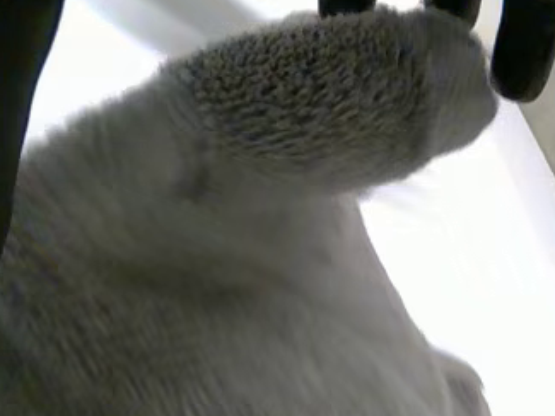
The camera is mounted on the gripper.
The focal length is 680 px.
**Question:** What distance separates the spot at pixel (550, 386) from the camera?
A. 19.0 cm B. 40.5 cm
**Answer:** B. 40.5 cm

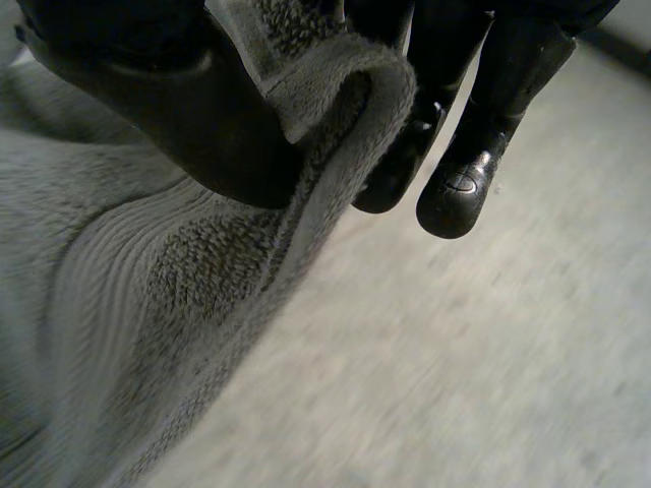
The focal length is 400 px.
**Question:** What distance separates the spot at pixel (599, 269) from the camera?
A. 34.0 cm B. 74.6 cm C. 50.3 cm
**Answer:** B. 74.6 cm

